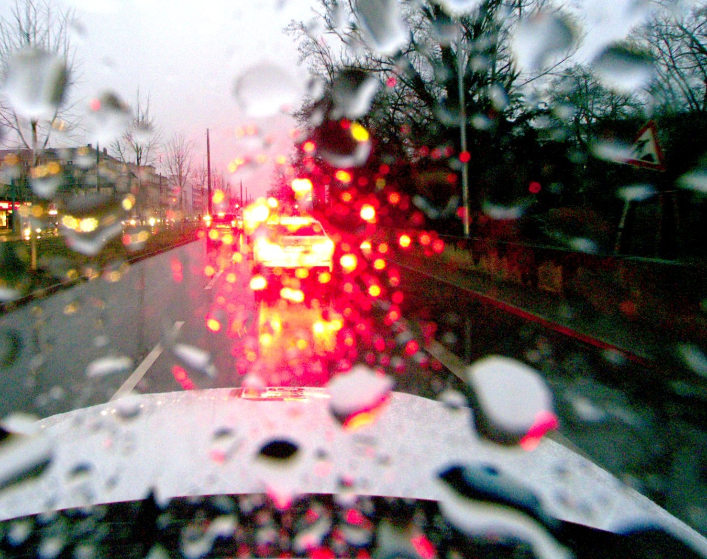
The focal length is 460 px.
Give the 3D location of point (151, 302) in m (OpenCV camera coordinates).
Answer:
(-3.59, 0.44, 7.82)

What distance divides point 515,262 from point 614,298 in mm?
2566

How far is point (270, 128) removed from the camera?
5929cm

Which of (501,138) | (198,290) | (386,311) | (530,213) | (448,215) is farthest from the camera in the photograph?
(448,215)

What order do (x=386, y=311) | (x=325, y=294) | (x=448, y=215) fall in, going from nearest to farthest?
(x=386, y=311) → (x=325, y=294) → (x=448, y=215)

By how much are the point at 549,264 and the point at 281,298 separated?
4921 mm

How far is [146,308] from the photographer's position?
23.8 ft

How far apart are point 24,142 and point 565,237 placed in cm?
1386

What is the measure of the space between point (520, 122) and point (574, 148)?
8040 mm

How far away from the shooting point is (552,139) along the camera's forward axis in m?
8.02

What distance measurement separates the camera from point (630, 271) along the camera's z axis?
694 cm

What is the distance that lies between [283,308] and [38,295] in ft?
15.6

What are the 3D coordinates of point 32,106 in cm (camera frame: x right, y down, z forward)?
(-781, -408, 960)

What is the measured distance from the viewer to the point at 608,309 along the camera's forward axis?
7392mm

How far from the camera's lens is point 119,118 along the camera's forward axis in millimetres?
18579

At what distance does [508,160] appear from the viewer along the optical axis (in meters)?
16.3

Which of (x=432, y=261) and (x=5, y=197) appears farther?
(x=5, y=197)

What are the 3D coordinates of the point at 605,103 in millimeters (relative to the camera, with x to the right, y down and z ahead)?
(3753, -2704, 7711)

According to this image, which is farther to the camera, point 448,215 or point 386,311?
point 448,215

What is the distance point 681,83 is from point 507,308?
4.00m

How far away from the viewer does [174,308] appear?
289 inches

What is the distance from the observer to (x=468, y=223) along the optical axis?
13347 millimetres

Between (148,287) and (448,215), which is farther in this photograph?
(448,215)
